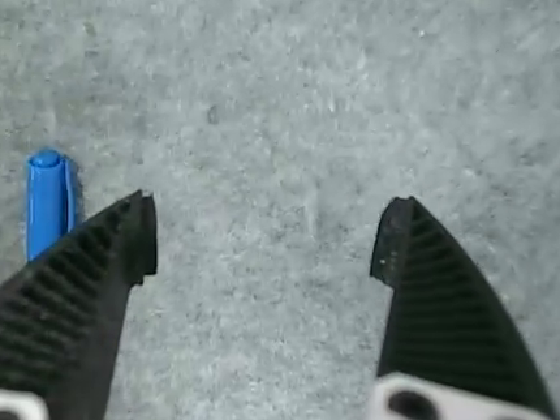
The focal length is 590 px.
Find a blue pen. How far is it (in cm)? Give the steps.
Position in the image: (48, 197)
Opposite edges: (28, 205), (74, 205)
Apparent size = 74 - 28 = 46 px
Actual size ~ 1.5 cm
Distance = focal length * actual size / apparent size = 590 * 1.5 / 46 = 19.2 cm
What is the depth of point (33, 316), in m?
0.094
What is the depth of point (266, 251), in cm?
20.8
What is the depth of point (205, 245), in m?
0.209
